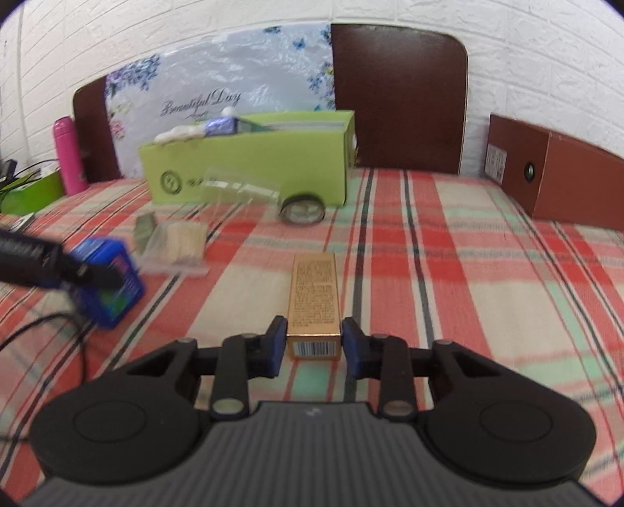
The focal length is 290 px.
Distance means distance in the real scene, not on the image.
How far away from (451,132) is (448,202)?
156mm

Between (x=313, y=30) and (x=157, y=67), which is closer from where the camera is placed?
(x=313, y=30)

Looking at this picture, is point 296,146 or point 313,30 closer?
point 296,146

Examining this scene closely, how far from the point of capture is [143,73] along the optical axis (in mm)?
413

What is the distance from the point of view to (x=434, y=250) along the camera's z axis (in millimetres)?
252

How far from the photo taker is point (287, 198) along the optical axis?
0.30 metres

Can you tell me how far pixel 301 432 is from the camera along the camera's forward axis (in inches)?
1.93

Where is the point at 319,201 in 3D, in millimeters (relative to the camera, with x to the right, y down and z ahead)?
(7, -52, 295)

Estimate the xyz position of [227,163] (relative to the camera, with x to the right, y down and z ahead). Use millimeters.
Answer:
(-99, -103, 317)

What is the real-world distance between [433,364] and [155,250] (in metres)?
0.25

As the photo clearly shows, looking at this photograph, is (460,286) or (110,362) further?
(460,286)

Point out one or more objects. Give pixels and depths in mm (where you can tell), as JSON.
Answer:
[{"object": "brown carton", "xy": [554, 172], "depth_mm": 243}, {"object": "pink bottle", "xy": [70, 156]}, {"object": "gold carton", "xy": [315, 300], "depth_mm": 142}]

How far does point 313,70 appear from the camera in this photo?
1.269ft

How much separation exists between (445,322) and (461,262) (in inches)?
3.09

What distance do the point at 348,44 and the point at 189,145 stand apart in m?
0.28

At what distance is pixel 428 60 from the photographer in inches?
13.55

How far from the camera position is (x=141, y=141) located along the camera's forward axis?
49.4 centimetres

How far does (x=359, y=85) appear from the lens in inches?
15.29
